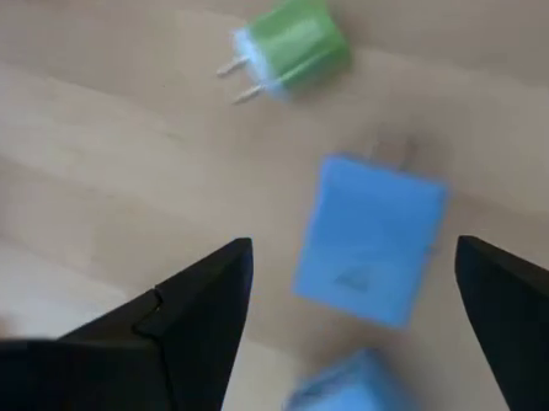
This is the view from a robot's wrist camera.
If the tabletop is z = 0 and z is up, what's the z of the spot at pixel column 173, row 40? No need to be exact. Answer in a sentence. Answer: Measured up from the tabletop, the spot at pixel column 173, row 40 is at 0 inches.
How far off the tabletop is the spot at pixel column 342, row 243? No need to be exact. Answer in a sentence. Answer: Relative to the tabletop, the height of the spot at pixel column 342, row 243 is 1 inch.
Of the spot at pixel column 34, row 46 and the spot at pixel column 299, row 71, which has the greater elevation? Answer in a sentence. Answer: The one that's higher is the spot at pixel column 299, row 71.
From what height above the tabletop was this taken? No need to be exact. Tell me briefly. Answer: The camera is 7 inches above the tabletop.
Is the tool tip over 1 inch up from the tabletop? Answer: Yes.
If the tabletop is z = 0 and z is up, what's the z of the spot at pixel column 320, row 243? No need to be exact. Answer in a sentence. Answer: Measured up from the tabletop, the spot at pixel column 320, row 243 is at 1 inch.
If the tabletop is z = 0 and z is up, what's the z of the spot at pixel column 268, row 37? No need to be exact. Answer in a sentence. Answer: Relative to the tabletop, the height of the spot at pixel column 268, row 37 is 1 inch.
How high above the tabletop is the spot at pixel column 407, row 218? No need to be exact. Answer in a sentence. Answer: Measured up from the tabletop, the spot at pixel column 407, row 218 is at 1 inch.
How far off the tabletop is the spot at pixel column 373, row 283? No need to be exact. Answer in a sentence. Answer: The spot at pixel column 373, row 283 is 1 inch above the tabletop.
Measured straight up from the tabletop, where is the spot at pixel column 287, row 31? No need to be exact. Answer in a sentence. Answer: Measured up from the tabletop, the spot at pixel column 287, row 31 is at 1 inch.
